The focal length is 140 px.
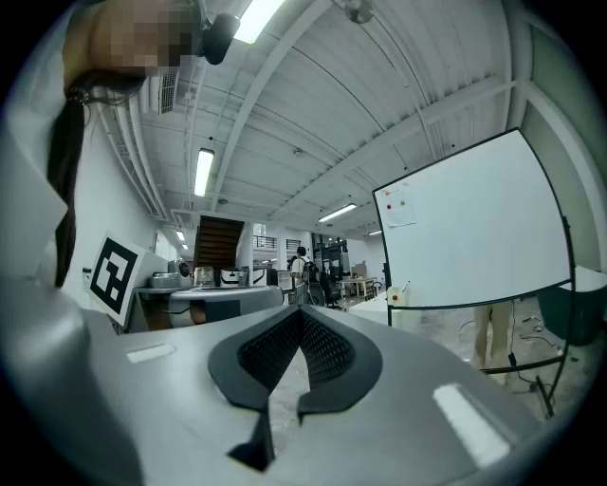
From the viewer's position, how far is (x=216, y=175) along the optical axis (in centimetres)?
207.3

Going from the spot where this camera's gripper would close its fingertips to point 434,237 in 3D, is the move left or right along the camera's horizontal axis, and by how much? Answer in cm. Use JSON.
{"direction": "right", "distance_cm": 75.8}

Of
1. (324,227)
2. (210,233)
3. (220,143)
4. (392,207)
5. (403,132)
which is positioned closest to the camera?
(392,207)

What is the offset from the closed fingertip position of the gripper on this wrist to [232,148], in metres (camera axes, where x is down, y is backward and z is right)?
(-1.147, -1.353, -0.858)

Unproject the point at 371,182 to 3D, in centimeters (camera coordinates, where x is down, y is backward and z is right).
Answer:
(-116.0, -268.5, 137.8)

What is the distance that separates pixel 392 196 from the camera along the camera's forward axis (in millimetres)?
883

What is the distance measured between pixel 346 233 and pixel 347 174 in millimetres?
2635

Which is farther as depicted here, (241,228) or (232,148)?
(241,228)

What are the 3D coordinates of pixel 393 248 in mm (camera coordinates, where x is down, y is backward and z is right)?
(61, -860, 588)

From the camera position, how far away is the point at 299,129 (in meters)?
1.543

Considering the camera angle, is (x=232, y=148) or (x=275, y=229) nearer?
(x=232, y=148)

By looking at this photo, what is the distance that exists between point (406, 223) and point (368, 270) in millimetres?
4932

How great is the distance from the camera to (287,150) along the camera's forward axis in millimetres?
1874

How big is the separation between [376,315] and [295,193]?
2652mm

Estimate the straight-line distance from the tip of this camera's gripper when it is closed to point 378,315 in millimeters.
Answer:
1901

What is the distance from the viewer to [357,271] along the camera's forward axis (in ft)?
16.883

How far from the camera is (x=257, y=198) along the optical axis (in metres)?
3.064

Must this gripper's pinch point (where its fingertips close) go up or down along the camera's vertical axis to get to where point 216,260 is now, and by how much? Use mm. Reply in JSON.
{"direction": "down", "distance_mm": 582}

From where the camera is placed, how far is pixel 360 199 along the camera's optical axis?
133.55 inches

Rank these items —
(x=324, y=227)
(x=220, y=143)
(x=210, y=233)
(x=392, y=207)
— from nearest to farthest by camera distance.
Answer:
1. (x=392, y=207)
2. (x=220, y=143)
3. (x=210, y=233)
4. (x=324, y=227)

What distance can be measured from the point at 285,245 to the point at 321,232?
4.106 ft

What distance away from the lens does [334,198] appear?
3.309 metres

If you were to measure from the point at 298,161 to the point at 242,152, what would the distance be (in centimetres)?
86.1

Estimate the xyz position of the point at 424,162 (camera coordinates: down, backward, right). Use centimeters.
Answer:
(-138.5, -196.6, 218.1)

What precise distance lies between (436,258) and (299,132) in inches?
76.32

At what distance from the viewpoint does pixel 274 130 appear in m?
1.525

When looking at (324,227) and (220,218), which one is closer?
(220,218)
